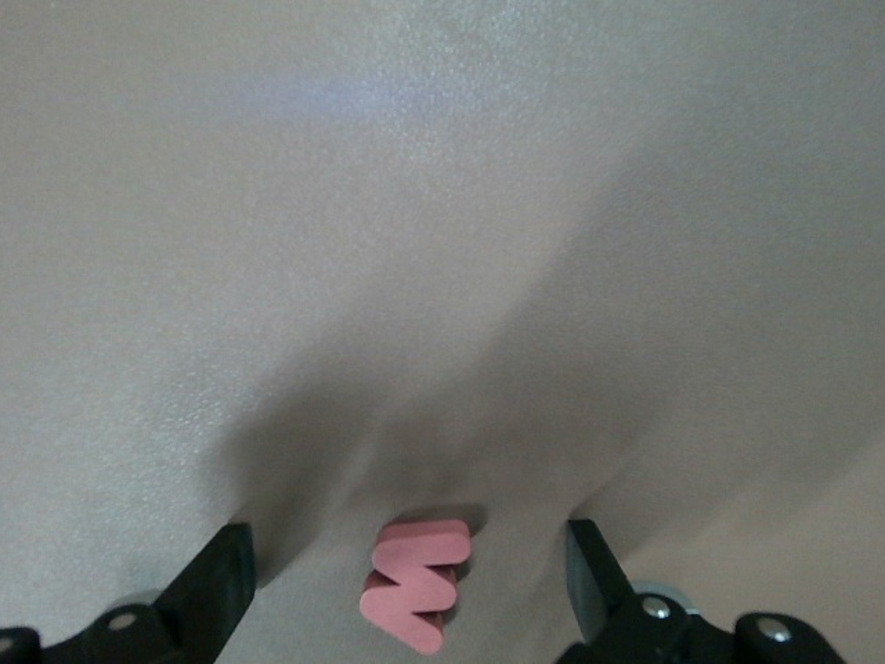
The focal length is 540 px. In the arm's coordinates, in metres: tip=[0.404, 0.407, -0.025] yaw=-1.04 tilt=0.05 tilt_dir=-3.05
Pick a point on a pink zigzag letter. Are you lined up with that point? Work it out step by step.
Pink zigzag letter: pixel (404, 588)
Going straight down, the gripper lands at: (410, 529)
Offset right in the image: about 0.000 m
Offset up in the image: about -0.004 m
Image right, in the arm's axes = (cos(yaw), sin(yaw)) = (cos(-1.04), sin(-1.04)) = (0.506, -0.862)
Image up, in the arm's axes = (-sin(yaw), cos(yaw)) = (0.862, 0.506)
Move = offset right * image right + offset up * image up = 0.000 * (0.506, -0.862) + (-0.004) * (0.862, 0.506) = (-0.003, -0.002) m
New position = tip + move = (0.404, 0.407) + (-0.003, -0.002) = (0.401, 0.405) m
Distance to move = sqrt((-0.003)^2 + (-0.002)^2) = 0.004 m
Lined up (within 0.02 m)? 0.004 < 0.02, so yes
